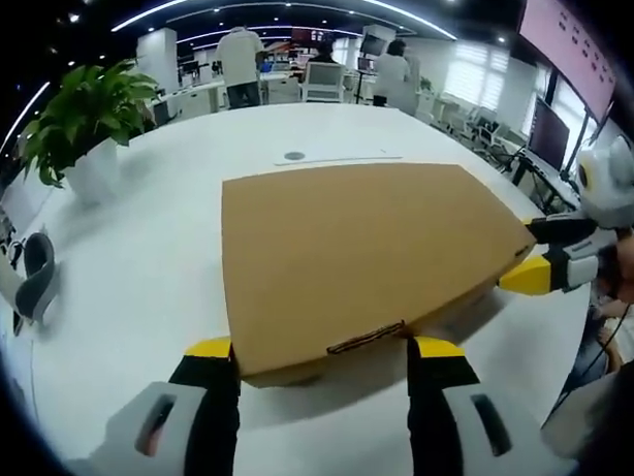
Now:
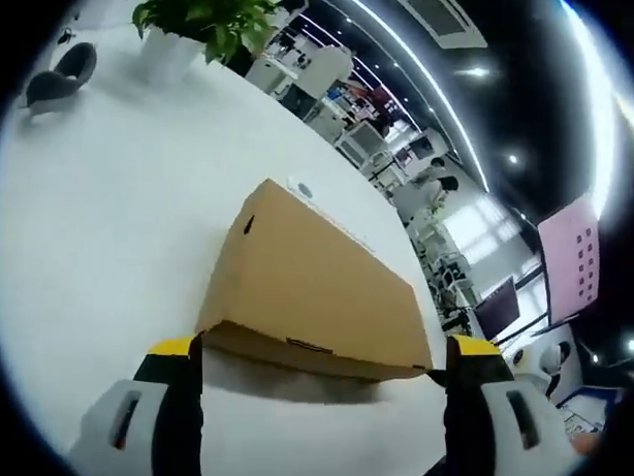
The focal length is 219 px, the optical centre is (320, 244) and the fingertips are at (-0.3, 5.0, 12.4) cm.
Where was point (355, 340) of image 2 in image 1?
[431, 276]
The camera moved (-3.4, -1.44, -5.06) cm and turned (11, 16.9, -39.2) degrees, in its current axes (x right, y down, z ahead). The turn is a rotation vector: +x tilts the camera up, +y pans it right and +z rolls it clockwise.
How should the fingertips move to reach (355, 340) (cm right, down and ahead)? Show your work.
Same point in image 1: (431, 276)
Lens distortion: small
With the camera's turn undone = (431, 276) rotated by (-11, -16.9, 39.2) degrees = (311, 356)
Disparity in x = 311 - 355 = -44 px
Pixels from centre = 311 - 320 = -9 px
Depth = (focal length * move right - pixels from centre * move ahead) / disparity = (219 * (-3.4) - (-9) * (-5.06)) / (-44) = (-744.6 - 45.54) / (-44) = -790.14 / (-44) = 18.0 cm
Right of the camera ≈ 3.1 cm
Down from the camera ≈ 8.5 cm
From the fingertips = (right, down, depth) - fingertips = (3.1, 8.5, 18.0) - (-0.3, 5.0, 12.4) = (3.4, 3.5, 5.6) cm
Between the fingers? no
